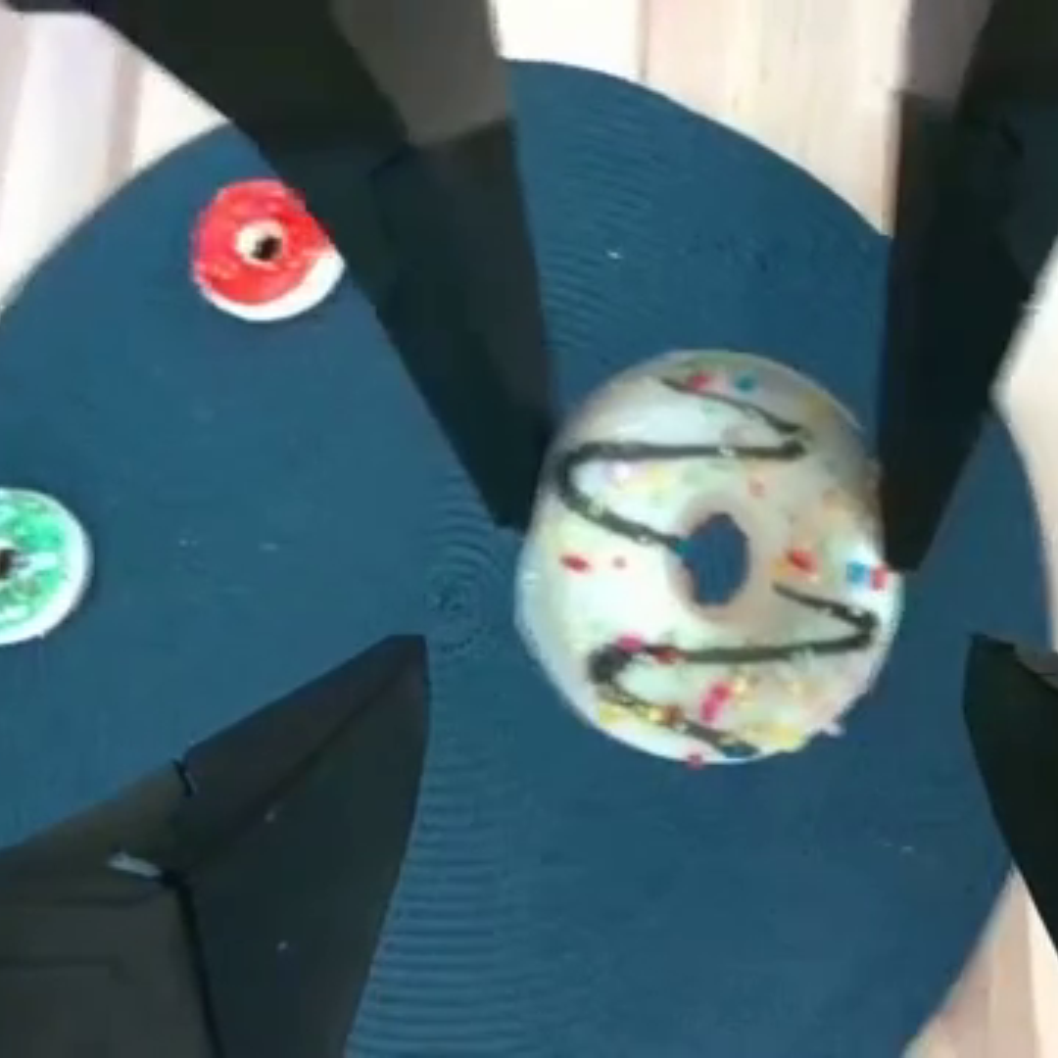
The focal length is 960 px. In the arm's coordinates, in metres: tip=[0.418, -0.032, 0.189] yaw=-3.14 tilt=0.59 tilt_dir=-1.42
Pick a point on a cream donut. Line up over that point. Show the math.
Cream donut: pixel (709, 436)
Where the gripper would land: (721, 686)
Offset right in the picture ≈ -0.001 m
Offset up in the picture ≈ 0.029 m
Picture right, in the arm's axes = (cos(yaw), sin(yaw)) = (cos(-3.14), sin(-3.14)) = (-1.000, -0.002)
Picture up, in the arm's axes = (-sin(yaw), cos(yaw)) = (0.002, -1.000)
Move = offset right × picture right + offset up × picture up = -0.001 × (-1.000, -0.002) + 0.029 × (0.002, -1.000) = (0.001, -0.029) m
New position = tip + move = (0.418, -0.032) + (0.001, -0.029) = (0.419, -0.061) m
Length of the move = √(0.001² + (-0.029)²) = 0.029 m
Lined up before moving (within 0.02 m)? 0.029 ≥ 0.02, so no
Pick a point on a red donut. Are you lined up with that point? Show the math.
Red donut: pixel (265, 263)
Where the gripper would land: (721, 686)
Offset right in the picture ≈ -0.150 m
Offset up in the picture ≈ 0.149 m
Picture right, in the arm's axes = (cos(yaw), sin(yaw)) = (cos(-3.14), sin(-3.14)) = (-1.000, -0.002)
Picture up, in the arm's axes = (-sin(yaw), cos(yaw)) = (0.002, -1.000)
Move = offset right × picture right + offset up × picture up = -0.150 × (-1.000, -0.002) + 0.149 × (0.002, -1.000) = (0.150, -0.149) m
New position = tip + move = (0.418, -0.032) + (0.150, -0.149) = (0.568, -0.181) m
Length of the move = √(0.150² + (-0.149)²) = 0.211 m
Lined up (within 0.02 m)? 0.211 ≥ 0.02, so no
